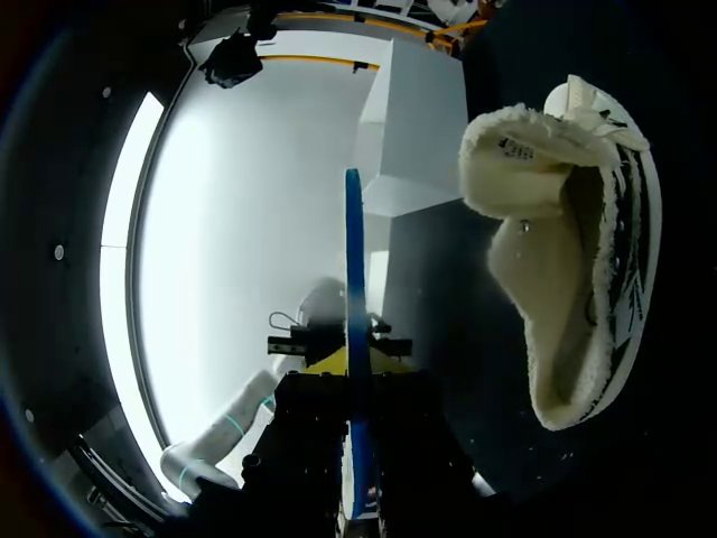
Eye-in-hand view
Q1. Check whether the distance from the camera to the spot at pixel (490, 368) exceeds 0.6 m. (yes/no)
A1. No

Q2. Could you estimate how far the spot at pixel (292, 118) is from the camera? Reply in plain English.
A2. 1.42 m or so.

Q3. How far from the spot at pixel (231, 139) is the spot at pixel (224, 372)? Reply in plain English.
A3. Best guess: 1.74 m.

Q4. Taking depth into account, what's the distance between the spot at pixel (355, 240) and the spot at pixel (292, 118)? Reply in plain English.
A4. Straight line: 1.75 m.

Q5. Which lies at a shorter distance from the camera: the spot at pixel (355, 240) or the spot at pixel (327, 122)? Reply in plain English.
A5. The spot at pixel (355, 240), I think.

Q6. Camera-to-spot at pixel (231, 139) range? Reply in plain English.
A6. Roughly 1.37 m from the viewpoint.

